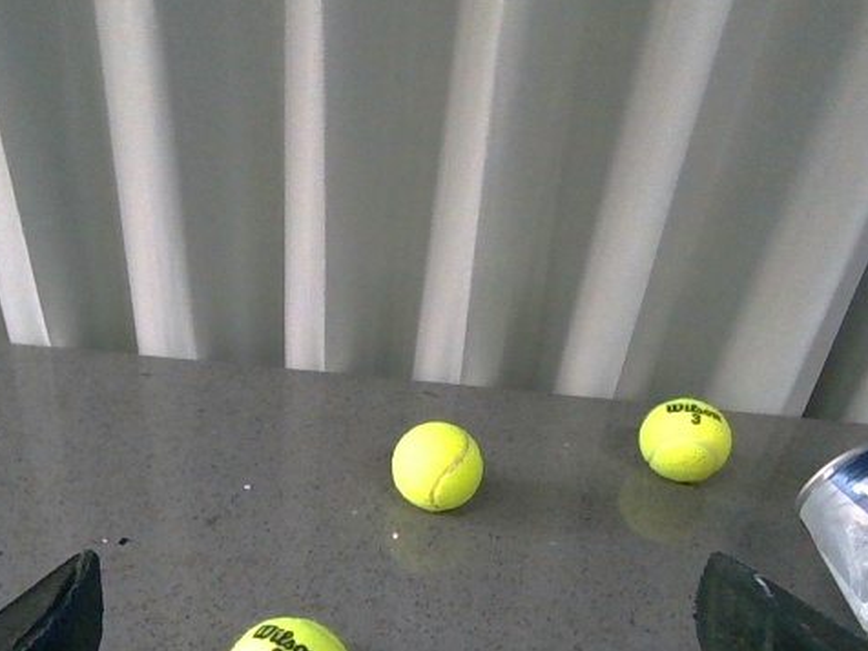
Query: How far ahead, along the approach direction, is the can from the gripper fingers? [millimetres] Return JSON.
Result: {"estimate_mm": 260}
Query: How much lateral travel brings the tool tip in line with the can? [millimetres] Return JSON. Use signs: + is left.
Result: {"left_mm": -294}
